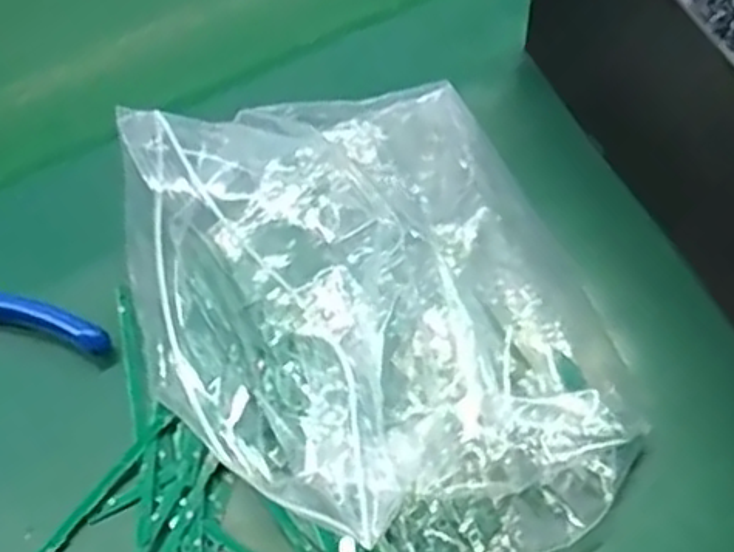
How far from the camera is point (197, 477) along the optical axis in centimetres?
28.6

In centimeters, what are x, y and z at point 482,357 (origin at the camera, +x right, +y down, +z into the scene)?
(3.7, 2.6, 28.5)

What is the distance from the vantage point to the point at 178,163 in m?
0.309

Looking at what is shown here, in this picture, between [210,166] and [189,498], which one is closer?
[189,498]

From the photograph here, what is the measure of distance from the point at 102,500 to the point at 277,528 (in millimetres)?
59

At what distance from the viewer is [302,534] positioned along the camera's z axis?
276mm

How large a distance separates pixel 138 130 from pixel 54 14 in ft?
2.026

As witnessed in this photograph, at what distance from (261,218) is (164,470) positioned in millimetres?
91

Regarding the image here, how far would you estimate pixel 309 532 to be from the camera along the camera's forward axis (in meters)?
0.277

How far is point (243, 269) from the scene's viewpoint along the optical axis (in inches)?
12.43

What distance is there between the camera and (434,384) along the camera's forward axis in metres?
0.279

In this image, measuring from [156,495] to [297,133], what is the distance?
13.0 cm

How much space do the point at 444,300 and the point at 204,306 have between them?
0.080m

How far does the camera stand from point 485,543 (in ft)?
0.880

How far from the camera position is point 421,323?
293mm

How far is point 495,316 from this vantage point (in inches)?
11.73

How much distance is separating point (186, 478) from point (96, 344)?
60 mm

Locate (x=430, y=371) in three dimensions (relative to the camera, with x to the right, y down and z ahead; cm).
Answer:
(2.0, 3.0, 28.2)

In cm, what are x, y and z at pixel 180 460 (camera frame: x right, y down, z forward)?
(-6.0, 5.9, 29.1)
